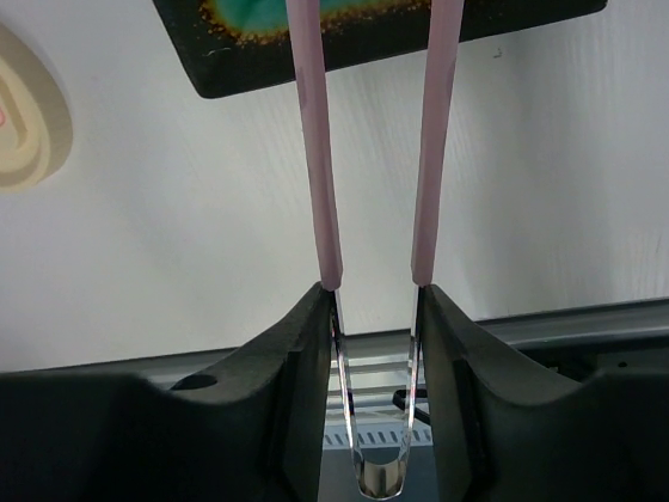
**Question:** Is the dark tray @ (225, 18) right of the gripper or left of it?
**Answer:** Left.

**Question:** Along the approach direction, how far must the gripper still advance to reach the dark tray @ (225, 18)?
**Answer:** Approximately 5.9 inches.

